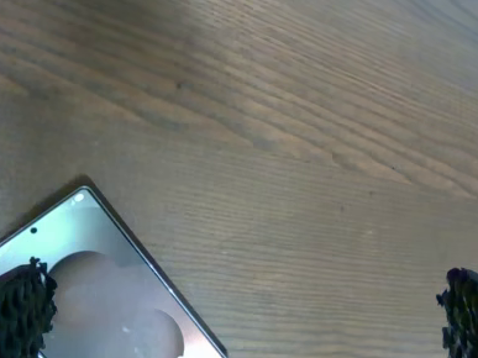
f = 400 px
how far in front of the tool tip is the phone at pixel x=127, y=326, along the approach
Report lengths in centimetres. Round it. Approx. 10 centimetres
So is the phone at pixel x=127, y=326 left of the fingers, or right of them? Left
